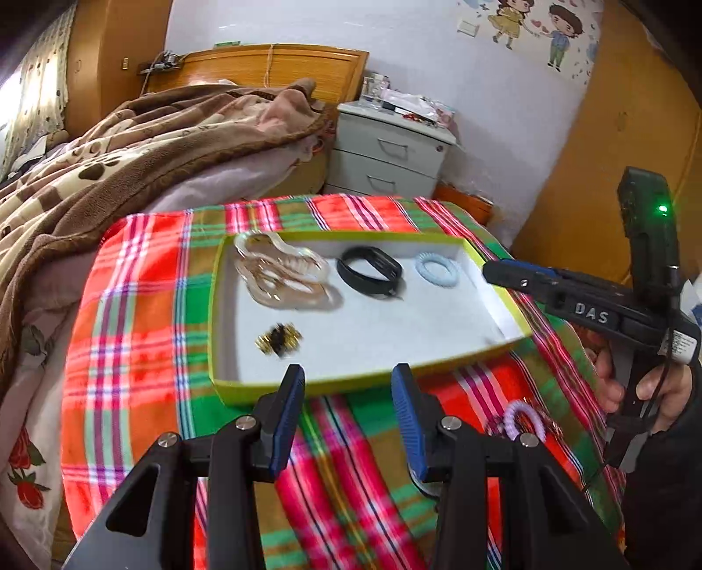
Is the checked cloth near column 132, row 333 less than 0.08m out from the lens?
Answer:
no
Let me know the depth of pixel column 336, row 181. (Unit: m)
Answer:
0.915m
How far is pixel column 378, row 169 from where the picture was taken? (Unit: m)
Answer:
0.851m
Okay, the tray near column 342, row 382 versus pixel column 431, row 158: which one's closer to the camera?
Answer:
the tray near column 342, row 382
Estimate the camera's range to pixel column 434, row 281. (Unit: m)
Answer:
0.284m
